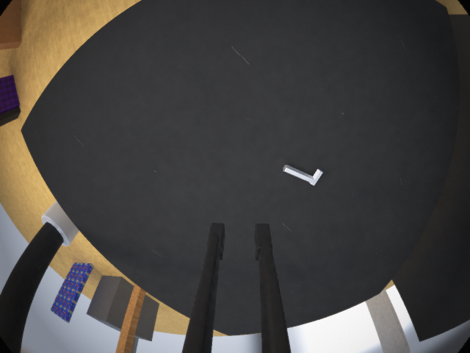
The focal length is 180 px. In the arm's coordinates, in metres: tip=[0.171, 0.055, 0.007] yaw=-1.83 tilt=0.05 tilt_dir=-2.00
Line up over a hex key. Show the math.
Hex key: pixel (303, 174)
Spot straight below the gripper: (237, 179)
Gap right in the picture ≈ 0.070 m
Gap up in the picture ≈ 0.008 m
Picture right, in the arm's axes = (cos(yaw), sin(yaw)) = (cos(-1.83), sin(-1.83)) = (-0.256, -0.967)
Picture up, in the arm's axes = (-sin(yaw), cos(yaw)) = (0.967, -0.256)
Move = gap right × picture right + gap up × picture up = 0.070 × (-0.256, -0.967) + 0.008 × (0.967, -0.256) = (-0.010, -0.070) m
New position = tip + move = (0.171, 0.055) + (-0.010, -0.070) = (0.161, -0.015) m
Length of the move = √((-0.010)² + (-0.070)²) = 0.071 m
Lined up before moving (within 0.02 m)? 0.071 ≥ 0.02, so no
